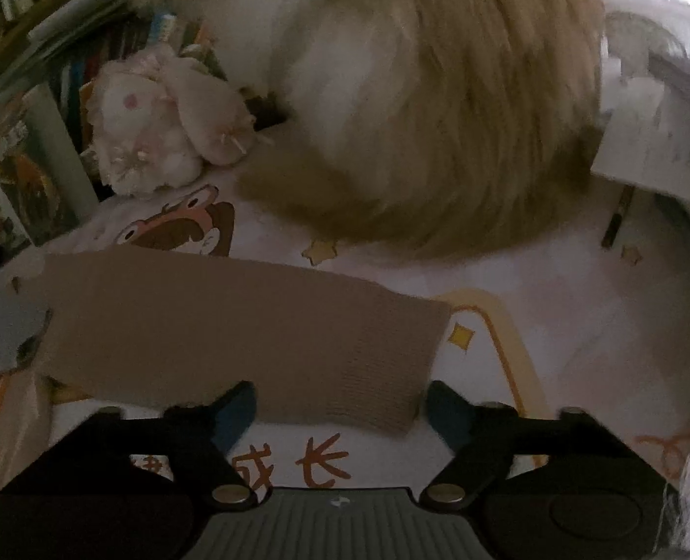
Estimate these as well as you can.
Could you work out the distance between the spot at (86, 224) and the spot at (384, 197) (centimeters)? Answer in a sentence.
The actual distance between the spot at (86, 224) and the spot at (384, 197) is close to 44.9 cm.
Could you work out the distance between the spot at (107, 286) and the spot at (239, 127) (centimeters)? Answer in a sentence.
The actual distance between the spot at (107, 286) and the spot at (239, 127) is close to 21.1 cm.
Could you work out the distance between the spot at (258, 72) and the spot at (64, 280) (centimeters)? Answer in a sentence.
The actual distance between the spot at (258, 72) and the spot at (64, 280) is close to 29.9 cm.
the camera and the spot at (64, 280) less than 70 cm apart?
yes
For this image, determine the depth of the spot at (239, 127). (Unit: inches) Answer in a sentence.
The estimated depth of the spot at (239, 127) from the camera is 14.1 in.
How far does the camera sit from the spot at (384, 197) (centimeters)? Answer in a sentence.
The depth of the spot at (384, 197) is 21.1 cm.
